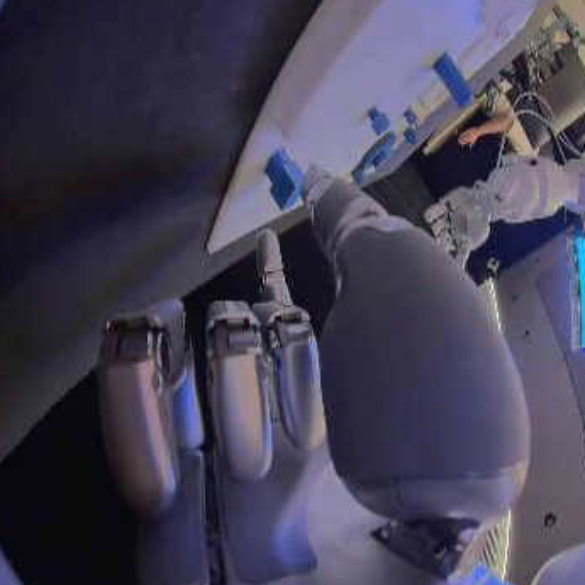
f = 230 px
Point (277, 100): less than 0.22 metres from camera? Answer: Yep.
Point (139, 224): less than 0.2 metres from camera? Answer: Yep.
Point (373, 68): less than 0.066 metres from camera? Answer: Nope.
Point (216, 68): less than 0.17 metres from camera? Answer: Yep.
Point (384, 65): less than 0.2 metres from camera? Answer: Yep.
